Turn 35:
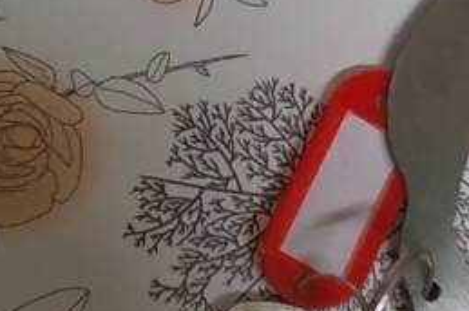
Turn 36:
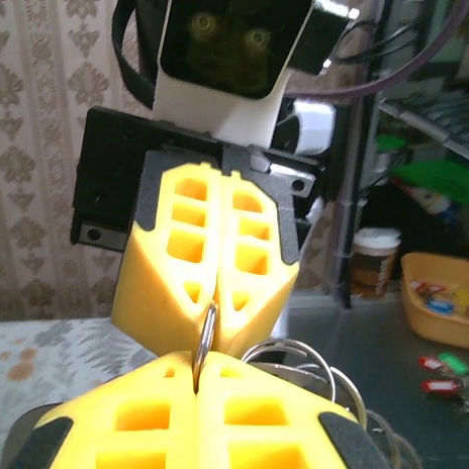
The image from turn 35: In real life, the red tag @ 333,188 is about 1.6in long.
